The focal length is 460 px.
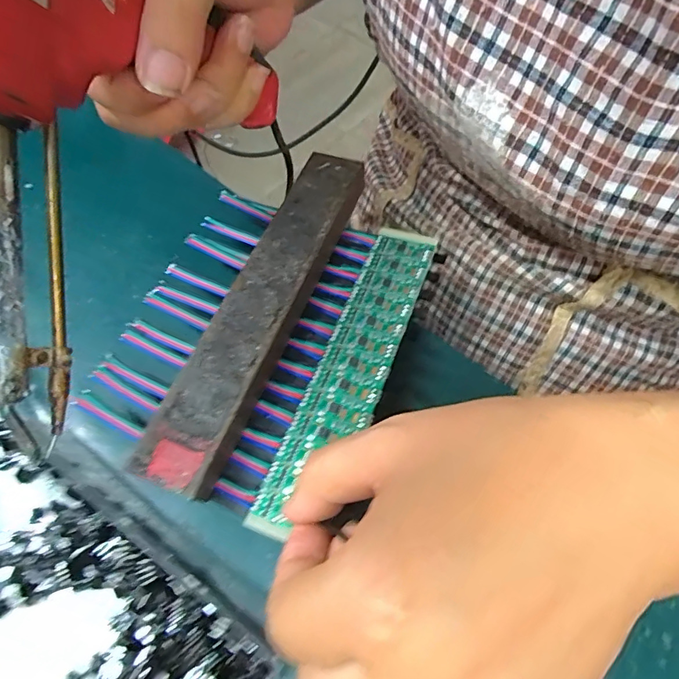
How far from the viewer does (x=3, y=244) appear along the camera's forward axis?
0.138 meters

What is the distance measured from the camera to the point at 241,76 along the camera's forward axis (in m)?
0.209

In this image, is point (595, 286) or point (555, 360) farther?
point (555, 360)

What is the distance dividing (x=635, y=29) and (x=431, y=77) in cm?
8.1

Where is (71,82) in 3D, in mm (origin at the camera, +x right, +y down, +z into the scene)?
(-86, -82, 147)

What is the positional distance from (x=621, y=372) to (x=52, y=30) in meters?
0.298

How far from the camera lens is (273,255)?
0.226 m

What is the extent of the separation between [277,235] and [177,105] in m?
0.071

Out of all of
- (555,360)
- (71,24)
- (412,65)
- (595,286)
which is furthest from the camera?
(555,360)

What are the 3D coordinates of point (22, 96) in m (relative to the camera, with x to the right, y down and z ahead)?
(-0.090, -0.069, 0.131)

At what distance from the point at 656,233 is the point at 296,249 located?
14.8 cm

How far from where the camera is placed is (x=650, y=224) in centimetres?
16.2

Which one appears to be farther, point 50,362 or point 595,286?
point 595,286

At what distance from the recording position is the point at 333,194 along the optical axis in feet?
0.801

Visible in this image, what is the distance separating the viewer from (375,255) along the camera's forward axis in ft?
0.813

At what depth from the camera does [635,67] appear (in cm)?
14.1

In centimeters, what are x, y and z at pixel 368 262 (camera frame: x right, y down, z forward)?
(1.5, -4.1, 24.5)

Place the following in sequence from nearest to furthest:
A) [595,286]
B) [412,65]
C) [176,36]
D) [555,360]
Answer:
[176,36]
[412,65]
[595,286]
[555,360]

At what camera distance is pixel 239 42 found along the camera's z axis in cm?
20.0

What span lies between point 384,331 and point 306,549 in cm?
10.5

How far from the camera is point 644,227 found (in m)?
0.165

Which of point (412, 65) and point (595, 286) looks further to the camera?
point (595, 286)

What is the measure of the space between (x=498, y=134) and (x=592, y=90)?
0.036m
